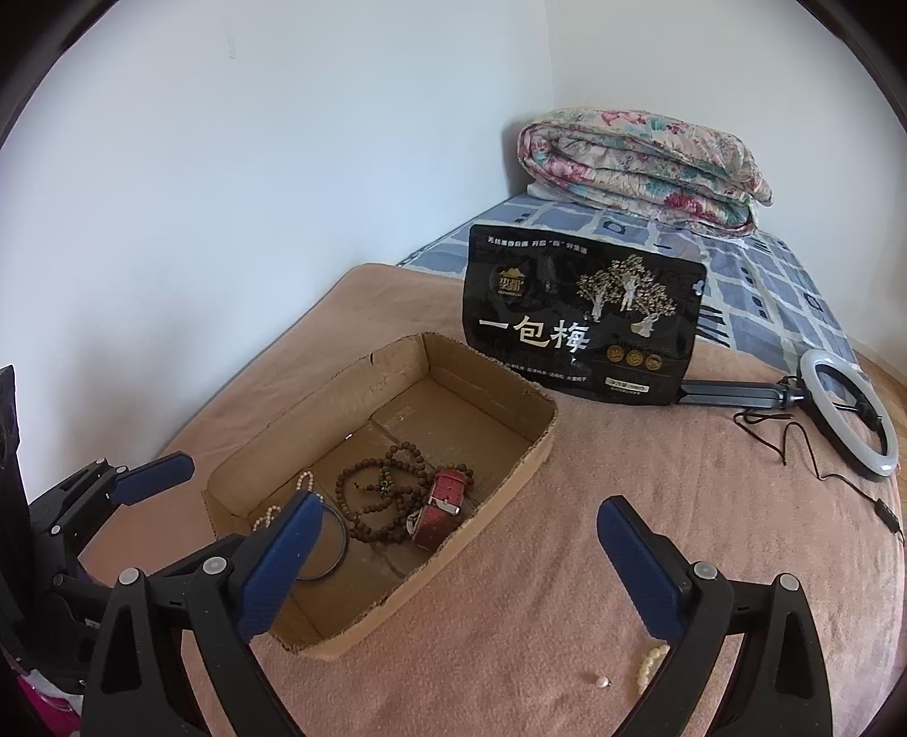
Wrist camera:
Query: Report the depth value at the red-strap watch. (in mm) No need to be exact.
Result: 206
Query: What depth does the camera see the shallow cardboard box at in mm? No need to be exact.
Result: 356
Query: Does the red-strap watch fit in 50 millimeters of space side to side?
Result: Yes
